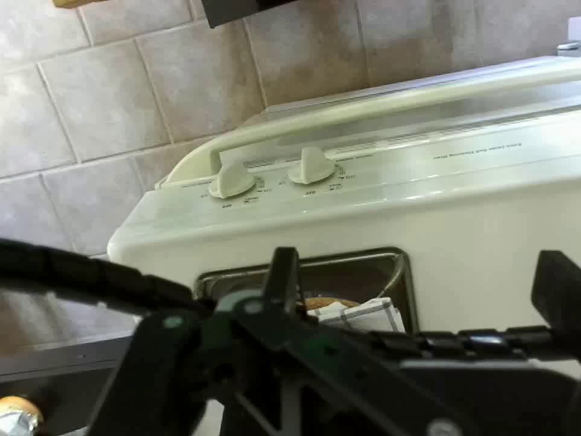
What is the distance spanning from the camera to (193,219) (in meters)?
0.46

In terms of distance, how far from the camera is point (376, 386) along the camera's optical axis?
0.08 metres

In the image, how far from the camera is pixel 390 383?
0.08 metres

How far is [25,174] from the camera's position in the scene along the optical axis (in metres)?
1.09

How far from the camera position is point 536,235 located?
392 mm

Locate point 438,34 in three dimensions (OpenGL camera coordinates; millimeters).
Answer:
(285, 355, -836)

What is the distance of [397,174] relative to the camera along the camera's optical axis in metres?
0.43

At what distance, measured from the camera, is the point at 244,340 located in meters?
0.11

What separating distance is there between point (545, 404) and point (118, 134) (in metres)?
1.05

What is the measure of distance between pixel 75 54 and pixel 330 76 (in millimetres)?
527

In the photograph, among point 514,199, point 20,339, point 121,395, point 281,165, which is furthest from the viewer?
point 20,339

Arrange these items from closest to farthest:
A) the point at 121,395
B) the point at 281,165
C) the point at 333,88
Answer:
1. the point at 121,395
2. the point at 281,165
3. the point at 333,88

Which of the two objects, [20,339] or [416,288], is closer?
[416,288]

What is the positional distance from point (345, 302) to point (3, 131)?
989 millimetres

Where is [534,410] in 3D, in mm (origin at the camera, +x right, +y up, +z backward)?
(46, -36, -80)

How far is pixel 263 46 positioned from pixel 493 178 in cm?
63.7

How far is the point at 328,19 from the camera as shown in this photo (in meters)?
0.86

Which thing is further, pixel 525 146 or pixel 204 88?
pixel 204 88

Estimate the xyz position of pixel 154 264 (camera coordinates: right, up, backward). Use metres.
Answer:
(-0.137, -0.048, -0.464)

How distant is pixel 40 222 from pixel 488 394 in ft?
4.04

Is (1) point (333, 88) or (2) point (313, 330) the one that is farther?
(1) point (333, 88)

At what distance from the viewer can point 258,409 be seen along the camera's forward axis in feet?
0.37

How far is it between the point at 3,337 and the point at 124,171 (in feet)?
2.15
